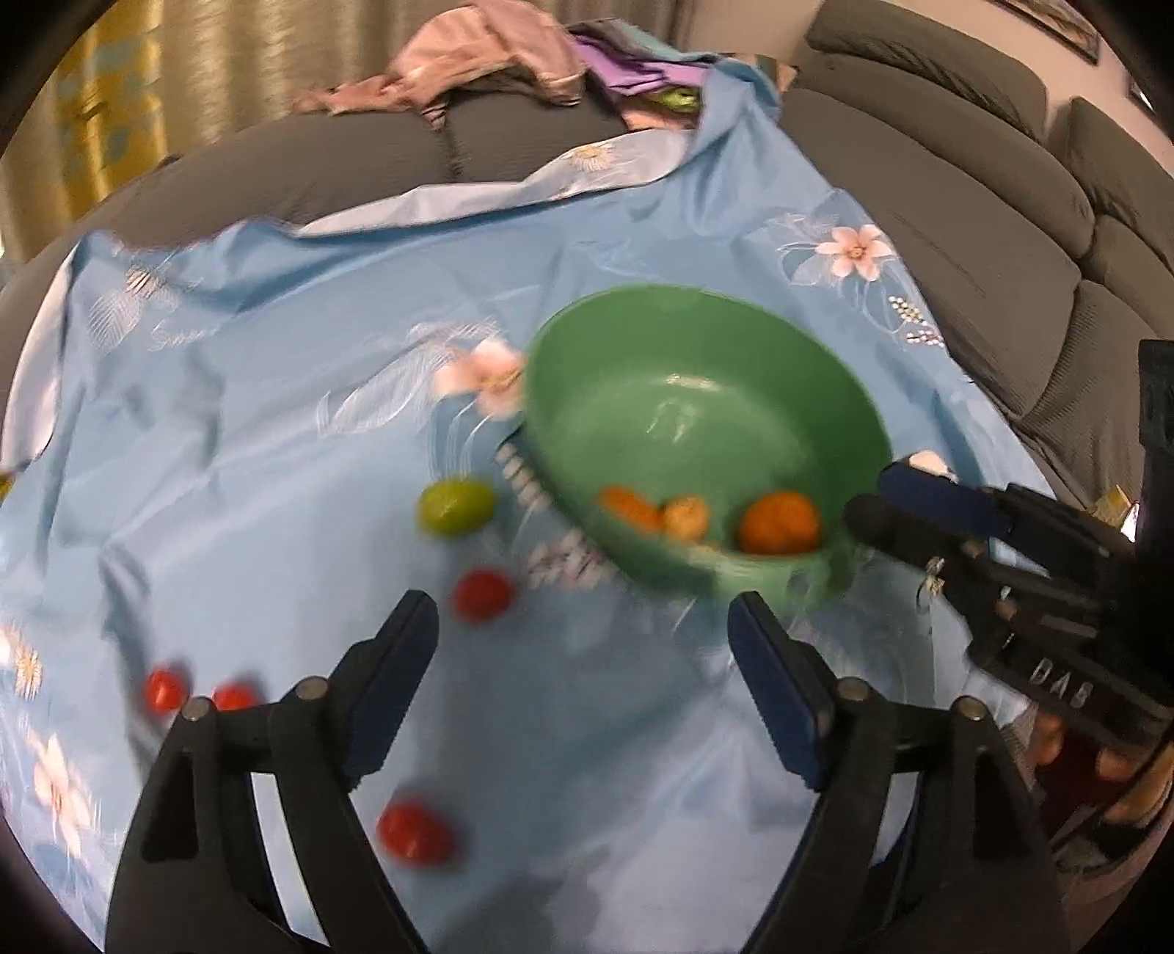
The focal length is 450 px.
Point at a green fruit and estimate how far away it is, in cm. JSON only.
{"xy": [454, 508], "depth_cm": 22.3}
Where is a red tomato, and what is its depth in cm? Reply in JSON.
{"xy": [483, 594], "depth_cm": 20.4}
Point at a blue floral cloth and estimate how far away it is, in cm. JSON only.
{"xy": [246, 405], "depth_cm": 26.7}
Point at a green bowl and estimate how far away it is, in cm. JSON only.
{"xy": [666, 392], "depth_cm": 31.0}
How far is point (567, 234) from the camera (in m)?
0.47
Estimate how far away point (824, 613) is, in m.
0.23
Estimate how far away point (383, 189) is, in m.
0.41
